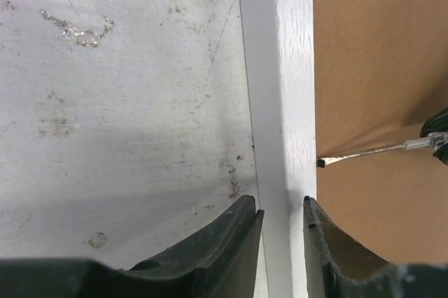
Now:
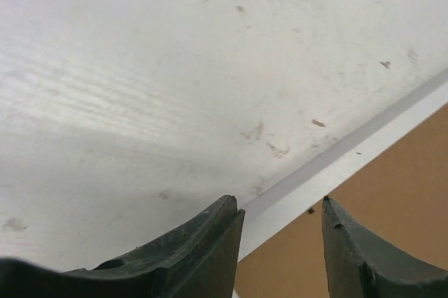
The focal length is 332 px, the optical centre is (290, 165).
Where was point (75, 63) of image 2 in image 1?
out of view
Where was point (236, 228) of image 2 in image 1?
on the gripper
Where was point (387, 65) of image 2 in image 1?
out of view
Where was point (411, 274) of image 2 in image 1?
on the gripper
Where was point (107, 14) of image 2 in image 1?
out of view
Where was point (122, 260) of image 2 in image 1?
on the gripper
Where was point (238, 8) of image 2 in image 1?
out of view
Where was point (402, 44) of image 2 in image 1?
out of view
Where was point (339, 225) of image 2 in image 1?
on the gripper
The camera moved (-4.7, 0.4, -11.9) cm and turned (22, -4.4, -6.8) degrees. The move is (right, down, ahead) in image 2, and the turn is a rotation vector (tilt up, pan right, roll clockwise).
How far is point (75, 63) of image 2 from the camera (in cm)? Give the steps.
Match in image 1: out of view, so can't triangulate
Estimated depth ~ 17.0 cm
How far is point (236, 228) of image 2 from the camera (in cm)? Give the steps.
Match in image 1: it moves with the camera, so can't triangulate
Estimated depth ~ 13.9 cm
